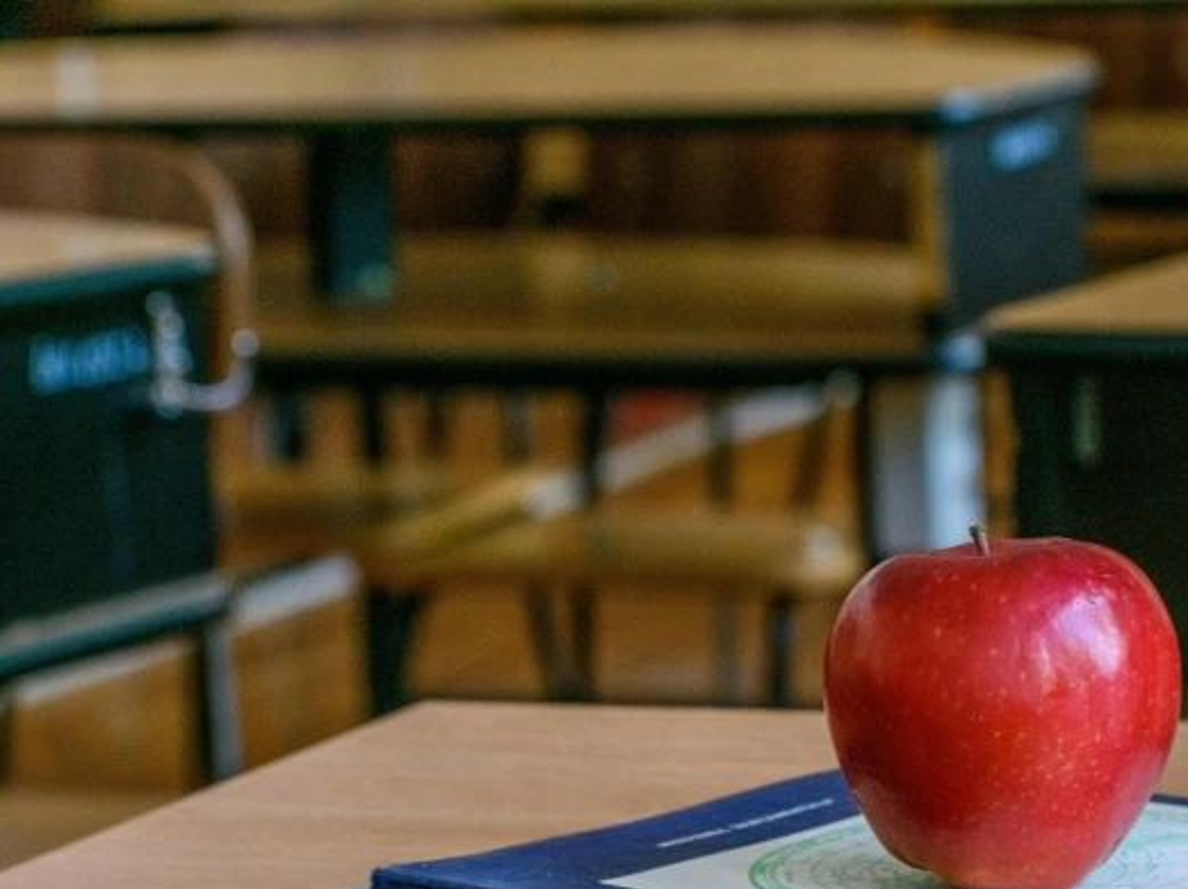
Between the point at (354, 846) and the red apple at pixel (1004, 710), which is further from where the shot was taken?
point at (354, 846)

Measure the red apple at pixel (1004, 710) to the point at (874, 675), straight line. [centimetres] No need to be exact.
3

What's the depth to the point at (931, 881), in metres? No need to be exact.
1.01

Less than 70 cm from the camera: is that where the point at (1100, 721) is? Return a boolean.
False

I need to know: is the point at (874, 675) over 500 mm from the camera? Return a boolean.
True

